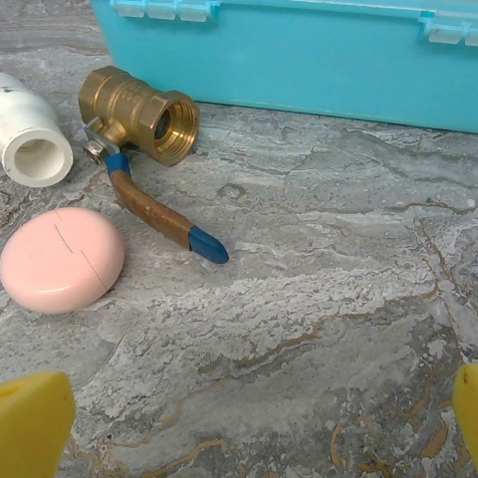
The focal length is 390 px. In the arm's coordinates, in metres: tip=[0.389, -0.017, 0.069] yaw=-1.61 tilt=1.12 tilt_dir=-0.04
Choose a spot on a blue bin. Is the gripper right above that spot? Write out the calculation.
Blue bin: at (460, 65)
Where the gripper would land: (264, 437)
Error right in the picture ≈ 0.102 m
Error up in the picture ≈ 0.158 m
Picture right, in the arm's axes = (cos(yaw), sin(yaw)) = (cos(-1.61), sin(-1.61)) = (-0.039, -0.999)
Picture up, in the arm's axes = (-sin(yaw), cos(yaw)) = (0.999, -0.039)
Move = error right × picture right + error up × picture up = 0.102 × (-0.039, -0.999) + 0.158 × (0.999, -0.039) = (0.154, -0.108) m
New position = tip + move = (0.389, -0.017) + (0.154, -0.108) = (0.543, -0.125) m
Length of the move = √(0.154² + (-0.108)²) = 0.188 m
Lined up (within 0.02 m)? 0.188 ≥ 0.02, so no
